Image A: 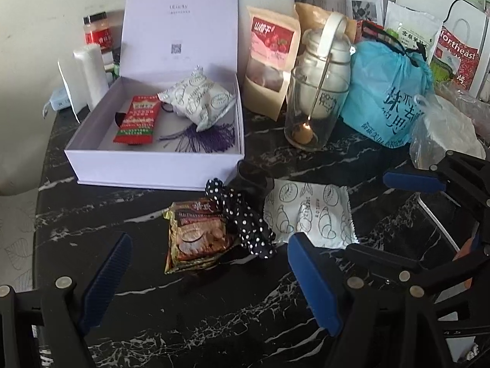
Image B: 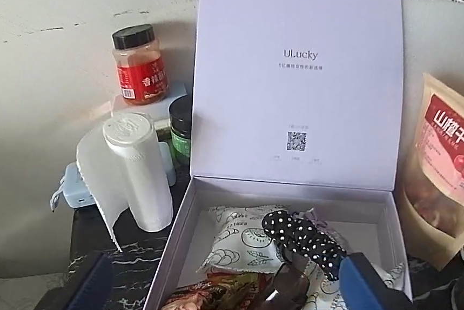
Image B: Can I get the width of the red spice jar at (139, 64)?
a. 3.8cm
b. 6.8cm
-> b.
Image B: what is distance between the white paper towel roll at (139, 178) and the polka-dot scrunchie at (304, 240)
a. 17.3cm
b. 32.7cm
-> a.
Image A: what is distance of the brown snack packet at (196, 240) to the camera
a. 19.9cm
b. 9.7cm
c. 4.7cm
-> a.
